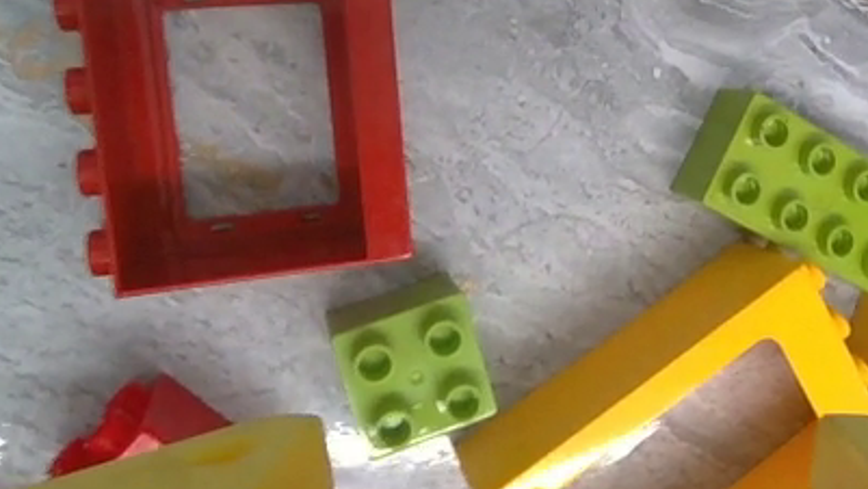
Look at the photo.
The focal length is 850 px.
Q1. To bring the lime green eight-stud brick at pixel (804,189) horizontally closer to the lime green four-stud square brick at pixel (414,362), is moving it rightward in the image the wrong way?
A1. yes

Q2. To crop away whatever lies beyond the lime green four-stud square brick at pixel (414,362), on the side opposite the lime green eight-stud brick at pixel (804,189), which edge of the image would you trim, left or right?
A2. left

